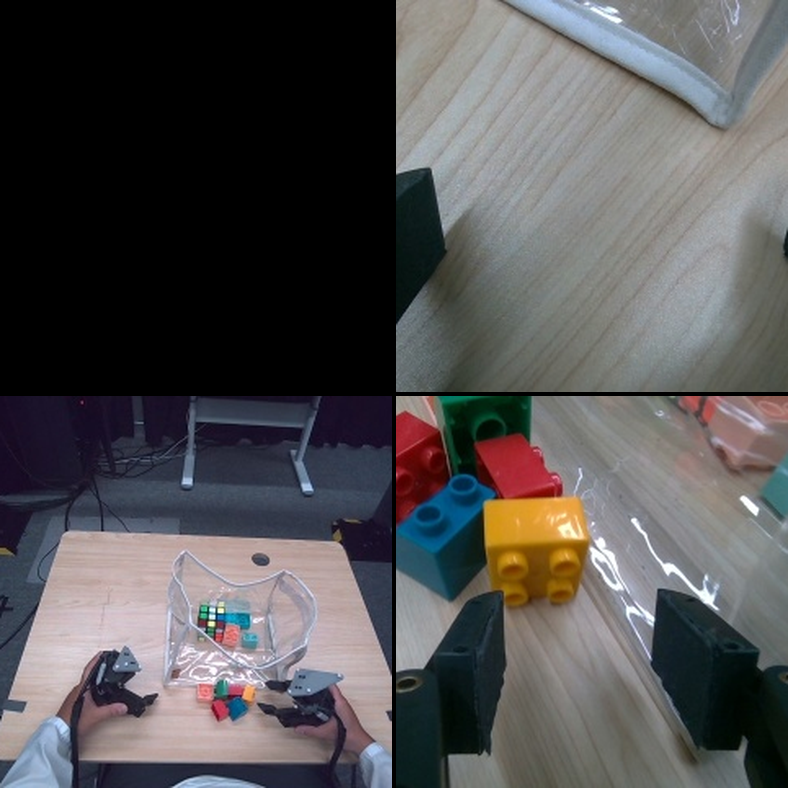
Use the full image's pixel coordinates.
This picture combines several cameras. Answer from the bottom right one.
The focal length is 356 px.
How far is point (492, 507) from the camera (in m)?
0.112
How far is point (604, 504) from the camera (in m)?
0.160
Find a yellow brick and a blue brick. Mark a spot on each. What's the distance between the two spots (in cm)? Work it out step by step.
Yellow brick: at (535, 546), depth ≈ 10.7 cm
Blue brick: at (437, 543), depth ≈ 10.8 cm
Offset across the image ≈ 3.0 cm
Depth offset = 10.8 - 10.7 = 0.1 cm
Total distance = sqrt(offset across the image^2 + depth offset^2) = sqrt(3.0^2 + 0.1^2) = 3.0 cm
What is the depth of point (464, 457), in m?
0.135
